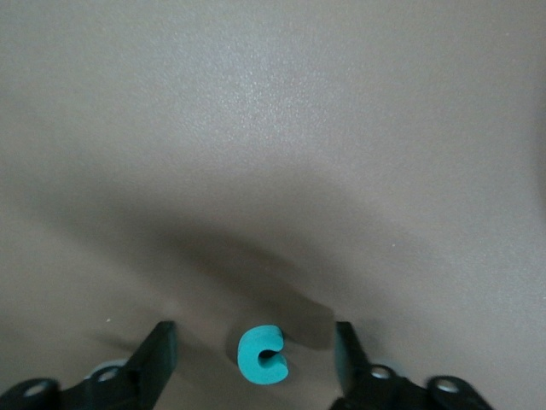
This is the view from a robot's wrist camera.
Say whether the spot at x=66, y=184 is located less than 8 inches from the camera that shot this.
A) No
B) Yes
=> B) Yes
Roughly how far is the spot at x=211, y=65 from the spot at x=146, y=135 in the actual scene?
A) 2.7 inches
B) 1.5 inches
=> B) 1.5 inches
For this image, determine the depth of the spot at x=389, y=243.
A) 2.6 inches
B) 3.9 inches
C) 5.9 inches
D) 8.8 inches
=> C) 5.9 inches
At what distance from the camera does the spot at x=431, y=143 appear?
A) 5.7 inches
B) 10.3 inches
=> A) 5.7 inches
